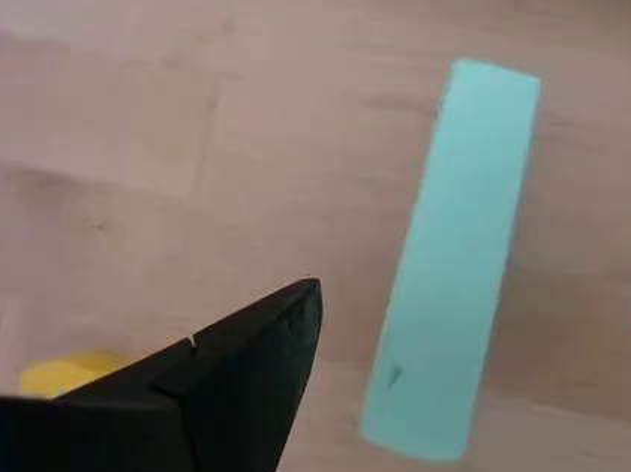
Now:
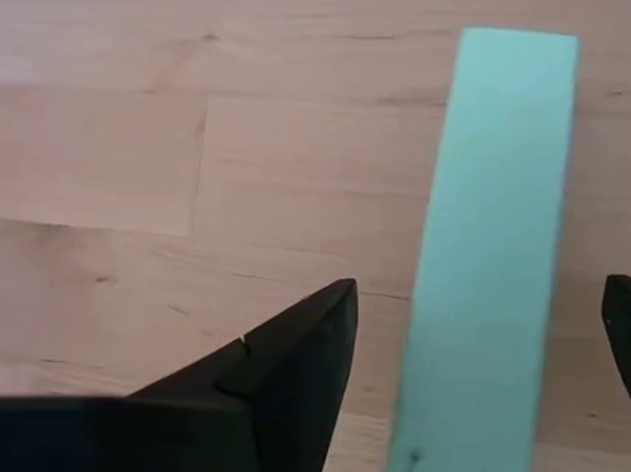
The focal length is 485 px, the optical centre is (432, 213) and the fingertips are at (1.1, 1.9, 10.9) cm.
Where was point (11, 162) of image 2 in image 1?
[18, 111]
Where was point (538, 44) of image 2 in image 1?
[511, 81]
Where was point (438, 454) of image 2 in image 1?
[415, 371]
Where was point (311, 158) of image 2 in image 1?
[309, 142]
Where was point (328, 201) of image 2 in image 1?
[322, 180]
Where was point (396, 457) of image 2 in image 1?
[381, 372]
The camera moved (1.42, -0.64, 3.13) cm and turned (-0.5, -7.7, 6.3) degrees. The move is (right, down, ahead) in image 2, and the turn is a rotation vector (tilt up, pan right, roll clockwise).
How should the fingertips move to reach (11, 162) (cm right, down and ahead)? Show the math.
Match in image 1: (18, 111)
Lens distortion: small
With the camera's turn undone = (18, 111) rotated by (0.5, 7.7, -6.3) degrees = (111, 155)
Disparity in x = 111 - 11 = 100 px
Pixels from centre = 111 - 432 = -321 px
Depth = (focal length * move right - pixels from centre * move ahead) / disparity = (485 * 1.42 - (-321) * 3.13) / 100 = (688.7 - (-1004.73)) / 100 = 1693.43 / 100 = 16.9 cm
Right of the camera ≈ -14.9 cm
Down from the camera ≈ -1.8 cm
From the fingertips = (right, down, depth) - fingertips = (-14.9, -1.8, 16.9) - (1.1, 1.9, 10.9) = (-16.0, -3.7, 6.0) cm
Would closing now pinch that exact spot? no
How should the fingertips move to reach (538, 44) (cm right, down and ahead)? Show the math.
Match in image 1: (511, 81)
Lens distortion: small
With the camera's turn undone = (511, 81) rotated by (0.5, 7.7, -6.3) degrees = (564, 61)
Disparity in x = 564 - 538 = 26 px
Pixels from centre = 564 - 432 = 132 px
Depth = (focal length * move right - pixels from centre * move ahead) / disparity = (485 * 1.42 - 132 * 3.13) / 26 = (688.7 - 413.16) / 26 = 275.54 / 26 = 10.6 cm
Right of the camera = (x - centre x) * depth / focal length = (538 - 432) * 10.6 / 485 = 2.3 cm
Down from the camera = (y - centre y) * depth / focal length = (44 - 213) * 10.6 / 485 = -3.7 cm
From the fingertips = (right, down, depth) - fingertips = (2.3, -3.7, 10.6) - (1.1, 1.9, 10.9) = (1.2, -5.6, -0.3) cm
Would closing now pinch that exact spot? no
